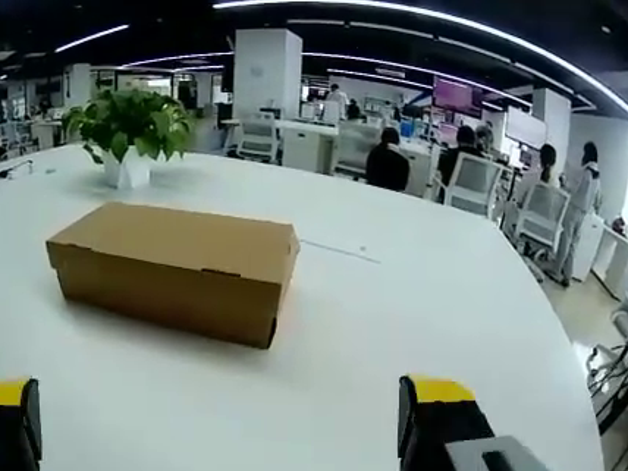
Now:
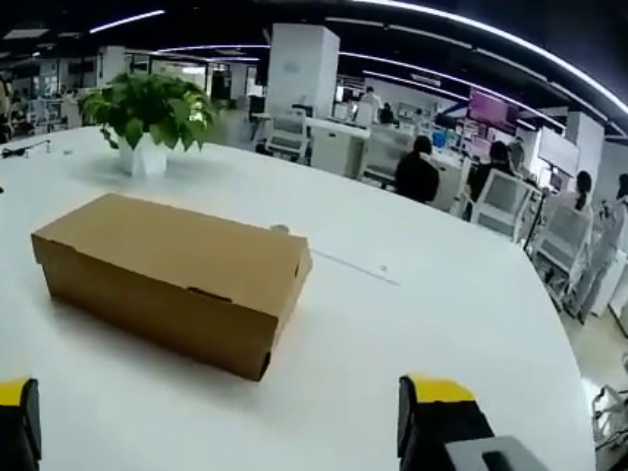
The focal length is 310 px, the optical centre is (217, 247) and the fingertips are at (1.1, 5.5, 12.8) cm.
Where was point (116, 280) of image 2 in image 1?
[130, 273]
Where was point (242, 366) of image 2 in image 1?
[251, 335]
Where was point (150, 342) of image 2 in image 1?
[163, 327]
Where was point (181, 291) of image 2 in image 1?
[194, 273]
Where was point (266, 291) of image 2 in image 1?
[266, 266]
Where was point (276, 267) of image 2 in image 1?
[271, 247]
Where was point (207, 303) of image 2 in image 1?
[218, 281]
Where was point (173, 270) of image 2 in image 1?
[184, 258]
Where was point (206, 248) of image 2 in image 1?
[208, 239]
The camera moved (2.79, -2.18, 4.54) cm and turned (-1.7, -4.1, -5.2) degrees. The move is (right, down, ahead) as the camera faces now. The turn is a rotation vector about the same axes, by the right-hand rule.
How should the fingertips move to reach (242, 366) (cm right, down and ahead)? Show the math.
Same point in image 1: (251, 335)
Lens distortion: too large to triangulate
Depth by eye ≈ 28.0 cm
Right of the camera ≈ 2.4 cm
Down from the camera ≈ 11.4 cm
Offset = (right, down, depth) - fingertips = (2.4, 11.4, 28.0) - (1.1, 5.5, 12.8) = (1.3, 5.9, 15.2) cm
Between the fingers? no
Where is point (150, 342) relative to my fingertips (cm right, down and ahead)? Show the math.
Same point in image 1: (163, 327)
Lens distortion: small
Corrected for the turn = (163, 327) rotated by (1.7, 4.1, 5.2) degrees = (179, 312)
Parallax in y = 312 - 342 = -30 px
Pixels from centre = 312 - 247 = 65 px
Depth = (focal length · move down - pixels from centre · move ahead) / parallax = (310 · (-2.18) - 65 · 4.54) / (-30) = (-675.8 - 295.1) / (-30) = -970.9 / (-30) = 32.4 cm
Right of the camera ≈ -7.4 cm
Down from the camera ≈ 10.5 cm
Offset = (right, down, depth) - fingertips = (-7.4, 10.5, 32.4) - (1.1, 5.5, 12.8) = (-8.5, 5.0, 19.6) cm
Between the fingers? no
